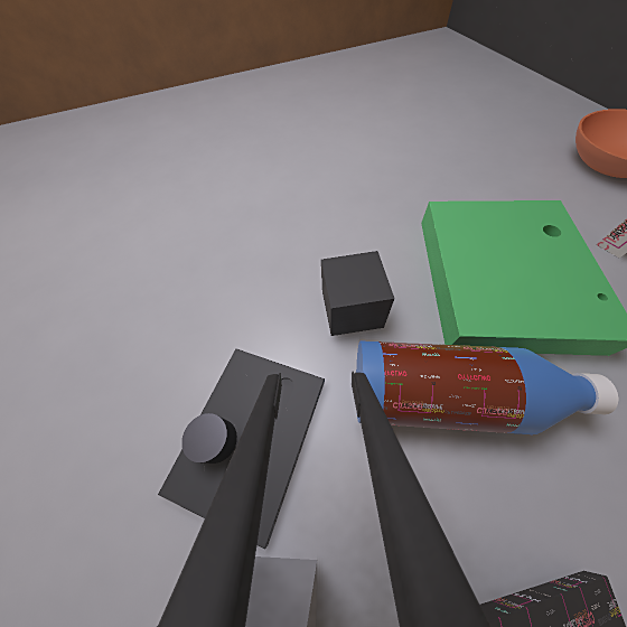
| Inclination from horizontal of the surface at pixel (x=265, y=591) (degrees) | 90 degrees |
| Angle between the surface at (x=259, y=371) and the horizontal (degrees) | 0 degrees |
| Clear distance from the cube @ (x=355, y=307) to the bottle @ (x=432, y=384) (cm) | 3 centimeters |
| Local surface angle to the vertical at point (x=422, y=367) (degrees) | 86 degrees |
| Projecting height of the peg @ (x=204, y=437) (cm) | 3 centimeters |
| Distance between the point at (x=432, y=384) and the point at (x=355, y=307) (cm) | 9 centimeters |
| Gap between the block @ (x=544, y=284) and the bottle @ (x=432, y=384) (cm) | 1 centimeter |
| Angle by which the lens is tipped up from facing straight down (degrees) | 30 degrees |
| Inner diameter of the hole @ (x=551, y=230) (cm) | 2 centimeters |
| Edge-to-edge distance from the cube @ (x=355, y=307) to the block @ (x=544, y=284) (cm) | 6 centimeters |
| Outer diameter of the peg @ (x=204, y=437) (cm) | 3 centimeters |
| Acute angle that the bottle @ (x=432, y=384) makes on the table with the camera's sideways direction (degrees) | 4 degrees |
